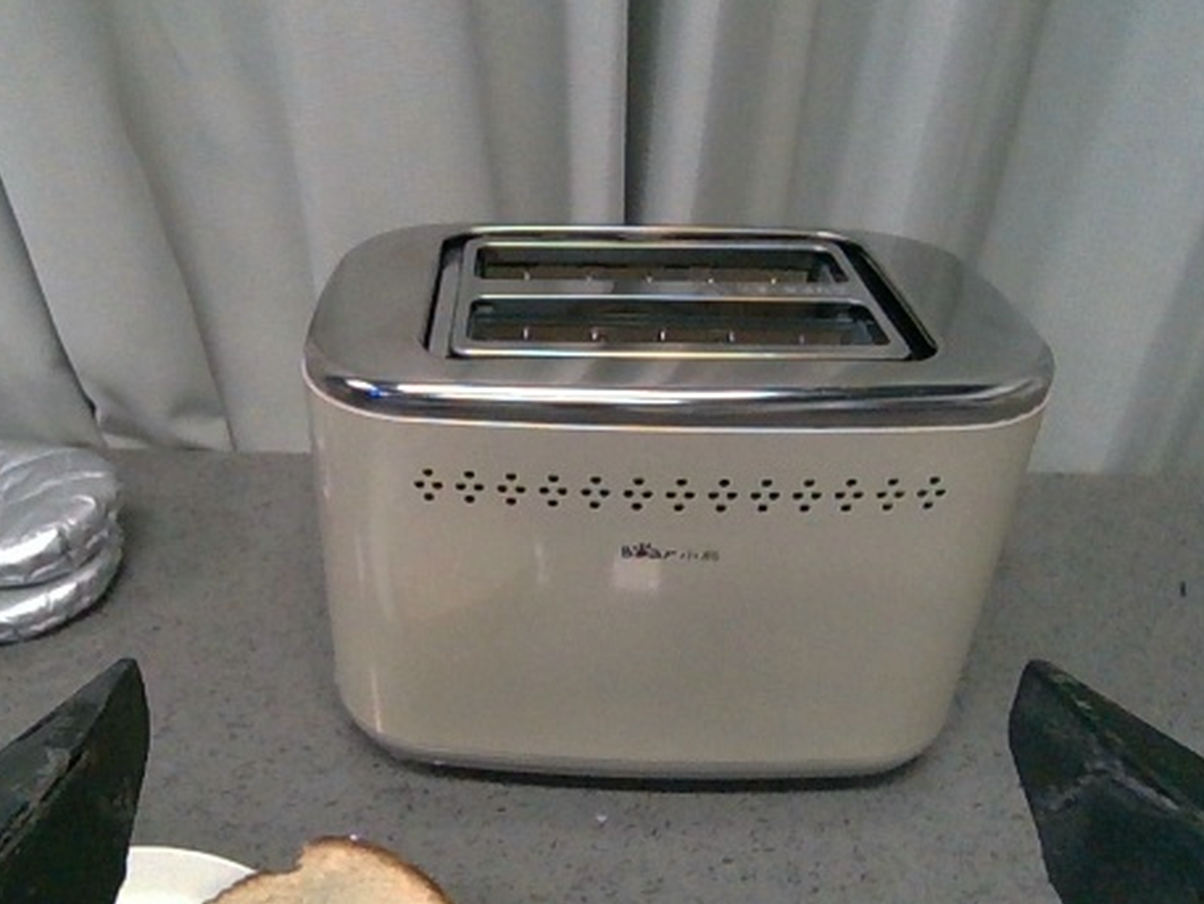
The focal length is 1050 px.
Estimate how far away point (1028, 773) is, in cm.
9.6
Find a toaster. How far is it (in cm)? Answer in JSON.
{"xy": [667, 491], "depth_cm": 33.6}
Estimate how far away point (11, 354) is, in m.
0.597
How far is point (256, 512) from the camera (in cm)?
57.9
